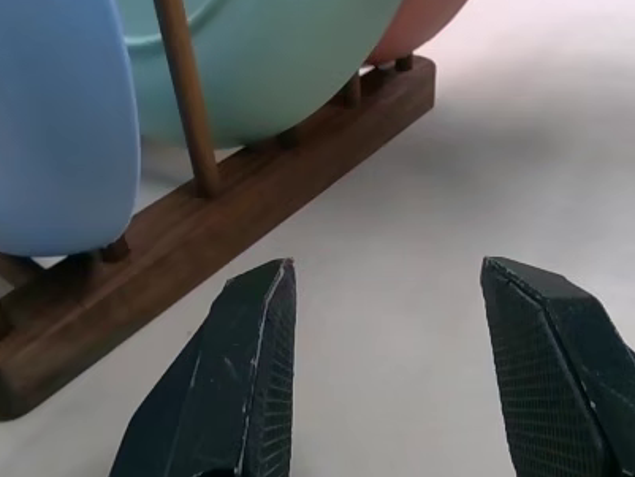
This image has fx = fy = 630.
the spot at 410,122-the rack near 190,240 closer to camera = the rack near 190,240
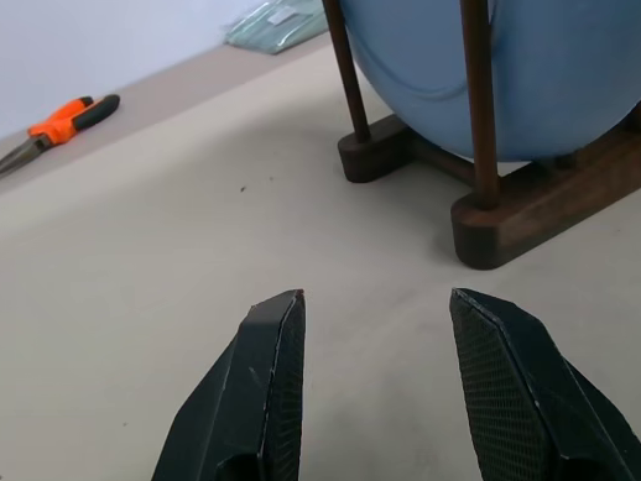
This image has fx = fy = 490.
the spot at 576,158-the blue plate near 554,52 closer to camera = the blue plate near 554,52
